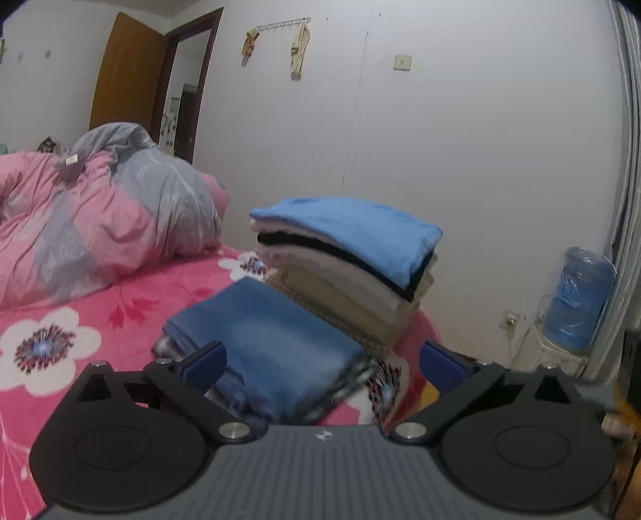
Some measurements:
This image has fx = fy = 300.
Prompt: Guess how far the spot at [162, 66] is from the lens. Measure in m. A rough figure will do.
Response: Roughly 2.03 meters from the viewpoint.

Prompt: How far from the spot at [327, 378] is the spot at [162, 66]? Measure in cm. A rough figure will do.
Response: That's roughly 308 centimeters.

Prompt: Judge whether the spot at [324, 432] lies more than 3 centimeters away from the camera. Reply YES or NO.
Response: YES

